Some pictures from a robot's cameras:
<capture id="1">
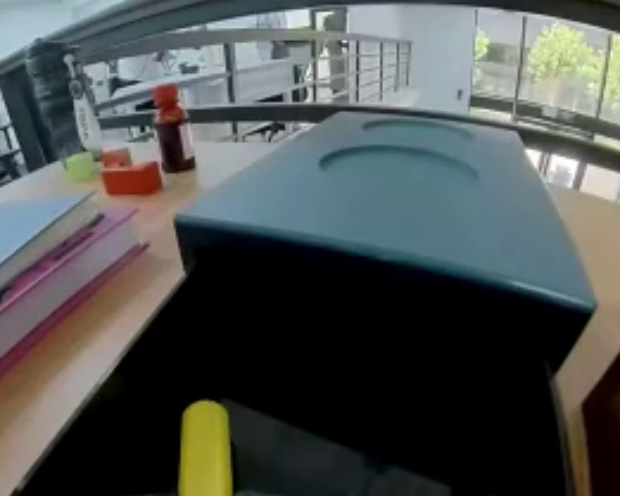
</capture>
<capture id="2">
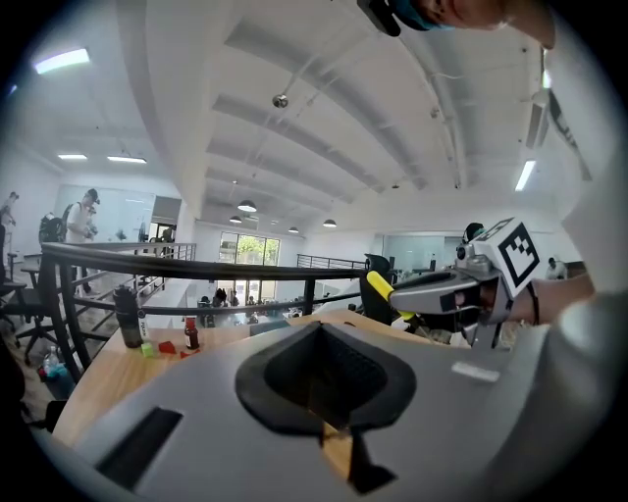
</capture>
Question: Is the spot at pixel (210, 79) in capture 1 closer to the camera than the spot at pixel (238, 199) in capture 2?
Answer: yes

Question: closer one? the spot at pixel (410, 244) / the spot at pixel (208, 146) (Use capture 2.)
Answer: spot at pixel (208, 146)

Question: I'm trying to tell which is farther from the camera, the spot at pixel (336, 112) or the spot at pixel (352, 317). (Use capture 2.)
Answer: spot at pixel (336, 112)

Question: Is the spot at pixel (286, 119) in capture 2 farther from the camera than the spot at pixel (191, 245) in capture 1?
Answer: yes

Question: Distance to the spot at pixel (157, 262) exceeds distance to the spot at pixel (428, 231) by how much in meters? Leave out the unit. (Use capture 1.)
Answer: 0.106

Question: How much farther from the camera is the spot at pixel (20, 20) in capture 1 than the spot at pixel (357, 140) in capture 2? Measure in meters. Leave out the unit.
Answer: 1.440

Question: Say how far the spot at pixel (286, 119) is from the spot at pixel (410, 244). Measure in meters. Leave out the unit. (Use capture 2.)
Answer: 5.961

